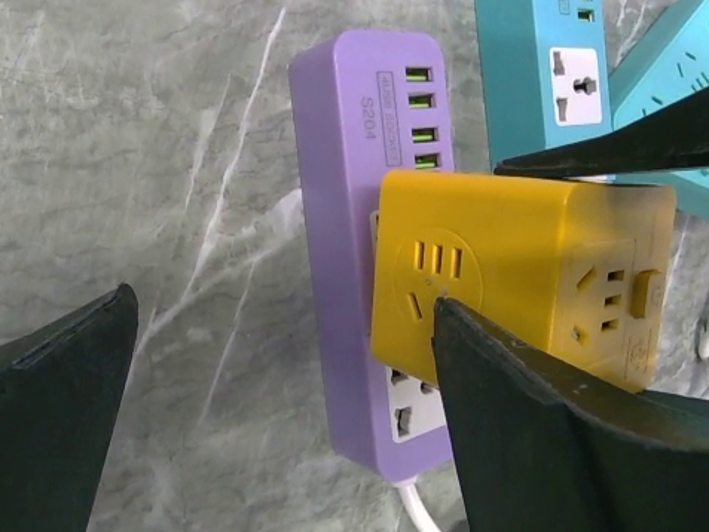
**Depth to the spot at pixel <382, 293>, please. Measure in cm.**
17.5

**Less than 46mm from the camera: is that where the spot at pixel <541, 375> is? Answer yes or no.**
No.

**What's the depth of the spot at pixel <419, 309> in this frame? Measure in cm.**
16.3

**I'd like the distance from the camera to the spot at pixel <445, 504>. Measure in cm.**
26.8

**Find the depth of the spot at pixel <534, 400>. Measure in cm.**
8.8

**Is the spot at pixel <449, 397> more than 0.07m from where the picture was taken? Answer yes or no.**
Yes.

